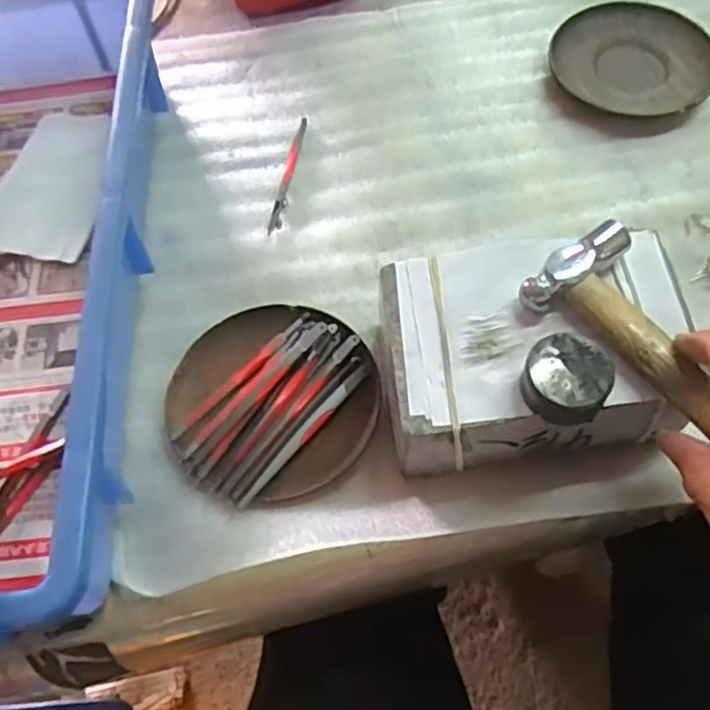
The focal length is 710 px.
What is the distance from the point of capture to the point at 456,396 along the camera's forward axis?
13.00 inches

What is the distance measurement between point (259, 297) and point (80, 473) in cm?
16.7

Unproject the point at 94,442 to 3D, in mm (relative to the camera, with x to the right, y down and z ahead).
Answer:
(-115, 39, 311)

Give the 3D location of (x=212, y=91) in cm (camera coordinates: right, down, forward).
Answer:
(-10.8, -20.1, 53.7)

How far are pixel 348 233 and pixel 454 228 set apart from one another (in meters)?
0.068

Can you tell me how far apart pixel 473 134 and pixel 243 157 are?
0.161m

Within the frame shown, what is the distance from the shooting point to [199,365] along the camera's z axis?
0.397 metres

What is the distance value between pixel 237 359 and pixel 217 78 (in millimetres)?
263

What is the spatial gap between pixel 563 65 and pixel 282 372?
0.318 meters

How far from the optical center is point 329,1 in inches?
23.10

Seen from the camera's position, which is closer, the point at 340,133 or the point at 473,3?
the point at 340,133

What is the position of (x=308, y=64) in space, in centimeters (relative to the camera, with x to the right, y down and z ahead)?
(-3.6, -22.3, 54.1)

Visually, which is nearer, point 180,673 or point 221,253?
point 221,253

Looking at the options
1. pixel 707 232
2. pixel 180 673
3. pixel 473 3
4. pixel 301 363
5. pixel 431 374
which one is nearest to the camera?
pixel 431 374

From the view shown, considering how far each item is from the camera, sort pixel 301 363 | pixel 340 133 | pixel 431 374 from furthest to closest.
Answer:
pixel 340 133, pixel 301 363, pixel 431 374

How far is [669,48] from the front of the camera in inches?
20.09

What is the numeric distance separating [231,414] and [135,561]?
8.7 cm

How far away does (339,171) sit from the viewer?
0.484 metres

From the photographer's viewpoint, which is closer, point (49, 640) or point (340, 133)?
point (49, 640)

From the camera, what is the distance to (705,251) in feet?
1.423

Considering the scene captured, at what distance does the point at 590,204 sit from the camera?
1.489ft

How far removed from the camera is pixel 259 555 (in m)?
0.335

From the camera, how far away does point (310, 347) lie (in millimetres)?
385
